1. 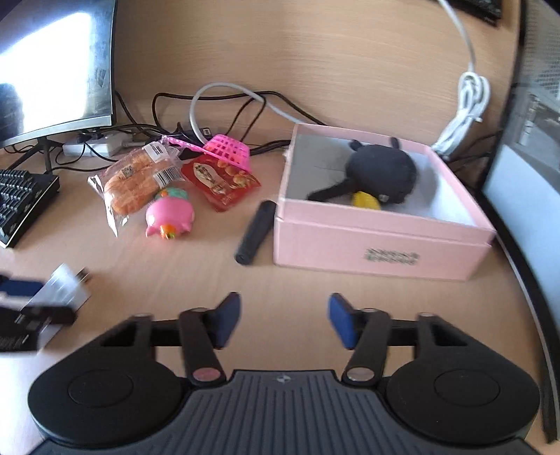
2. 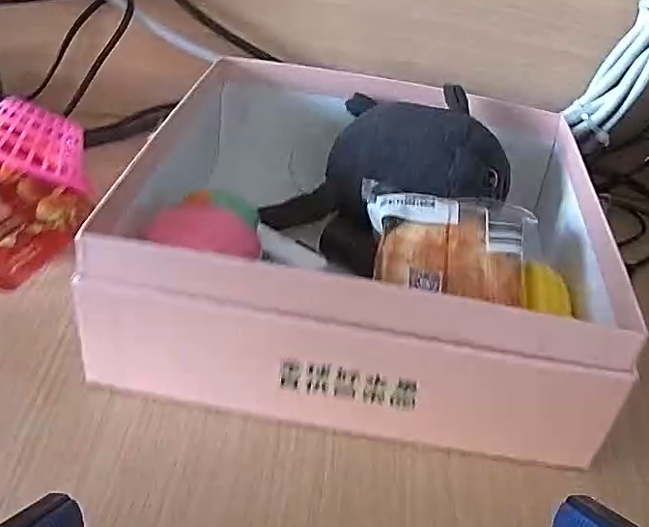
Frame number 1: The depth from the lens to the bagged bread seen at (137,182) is 24 cm.
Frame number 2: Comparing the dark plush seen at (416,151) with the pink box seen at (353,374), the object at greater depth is the dark plush.
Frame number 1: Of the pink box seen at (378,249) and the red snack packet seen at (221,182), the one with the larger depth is the red snack packet.
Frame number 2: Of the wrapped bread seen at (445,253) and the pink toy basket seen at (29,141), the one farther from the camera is the pink toy basket.
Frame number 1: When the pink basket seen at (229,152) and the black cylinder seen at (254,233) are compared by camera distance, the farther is the pink basket.
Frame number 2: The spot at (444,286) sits 27 cm from the camera.
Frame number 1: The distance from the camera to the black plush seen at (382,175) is 28 cm.
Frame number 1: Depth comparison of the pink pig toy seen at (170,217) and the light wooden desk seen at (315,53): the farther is the light wooden desk.
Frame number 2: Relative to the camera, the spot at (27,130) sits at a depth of 34 cm.
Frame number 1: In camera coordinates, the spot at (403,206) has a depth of 30 cm.
